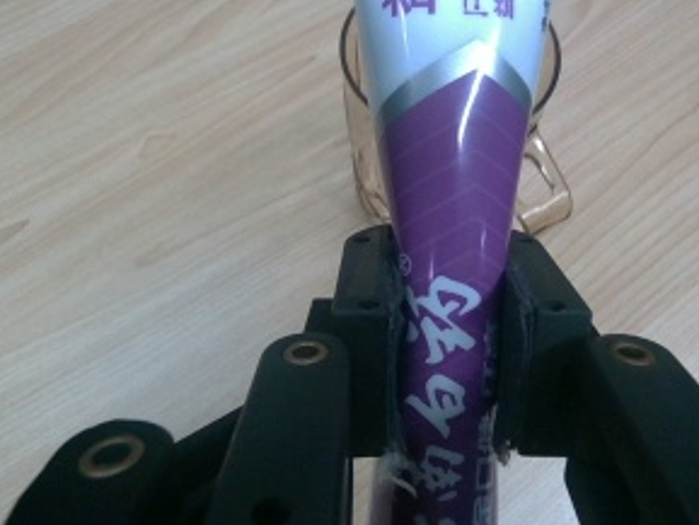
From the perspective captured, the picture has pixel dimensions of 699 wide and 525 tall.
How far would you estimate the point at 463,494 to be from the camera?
0.278 ft

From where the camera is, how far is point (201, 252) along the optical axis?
0.268 metres

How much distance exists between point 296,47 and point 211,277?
0.148 metres

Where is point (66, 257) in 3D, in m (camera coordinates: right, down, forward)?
(-0.139, -0.002, 0.270)

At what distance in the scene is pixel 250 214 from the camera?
0.274m

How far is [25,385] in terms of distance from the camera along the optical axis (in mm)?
248

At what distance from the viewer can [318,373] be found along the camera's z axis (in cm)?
6.9

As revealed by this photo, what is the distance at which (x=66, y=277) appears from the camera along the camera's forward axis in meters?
0.266

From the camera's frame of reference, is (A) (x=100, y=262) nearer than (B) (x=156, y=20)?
Yes

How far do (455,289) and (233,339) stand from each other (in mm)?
187

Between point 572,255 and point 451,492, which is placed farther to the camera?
point 572,255

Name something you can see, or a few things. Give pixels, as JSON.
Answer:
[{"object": "purple-and-white toothpaste tube", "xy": [453, 194]}]

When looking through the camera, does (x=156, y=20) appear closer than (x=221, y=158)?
No

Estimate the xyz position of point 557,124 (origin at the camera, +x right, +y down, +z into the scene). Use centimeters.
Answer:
(11.8, -7.8, 28.8)

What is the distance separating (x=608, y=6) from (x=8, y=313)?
1.245 feet

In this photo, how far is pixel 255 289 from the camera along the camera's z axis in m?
0.260

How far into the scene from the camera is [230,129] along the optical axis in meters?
0.294

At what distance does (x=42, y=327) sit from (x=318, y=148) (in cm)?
16.0
